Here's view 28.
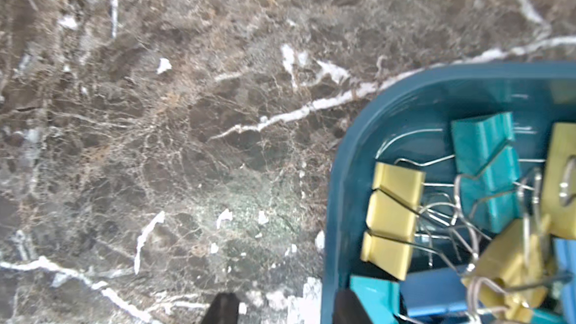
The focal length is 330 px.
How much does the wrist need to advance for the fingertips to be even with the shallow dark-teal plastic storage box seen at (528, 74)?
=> 0.052 meters more.
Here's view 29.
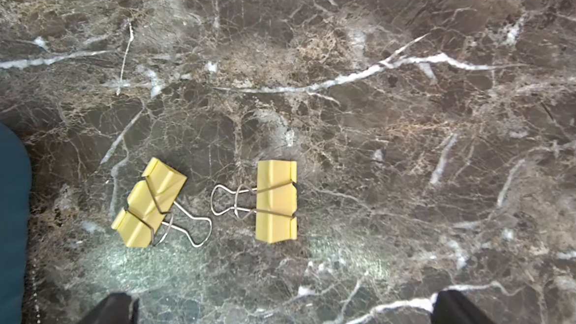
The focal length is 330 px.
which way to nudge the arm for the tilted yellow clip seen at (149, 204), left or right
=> That's left.
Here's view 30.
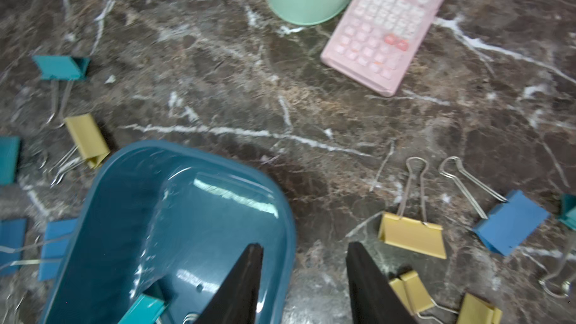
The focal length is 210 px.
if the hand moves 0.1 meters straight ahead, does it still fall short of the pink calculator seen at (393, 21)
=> Yes.
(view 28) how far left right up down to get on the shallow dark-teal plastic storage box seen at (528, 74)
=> 0.088 meters to the right and 0.050 meters up in the gripper's frame.
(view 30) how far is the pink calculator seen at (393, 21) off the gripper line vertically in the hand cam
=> Jog 0.089 meters up.
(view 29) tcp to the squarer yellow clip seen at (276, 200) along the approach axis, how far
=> Approximately 0.113 meters.
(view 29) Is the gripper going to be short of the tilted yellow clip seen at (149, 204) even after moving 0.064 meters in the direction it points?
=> Yes.
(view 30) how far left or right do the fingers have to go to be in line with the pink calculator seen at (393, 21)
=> Looks like 0.091 meters to the right.
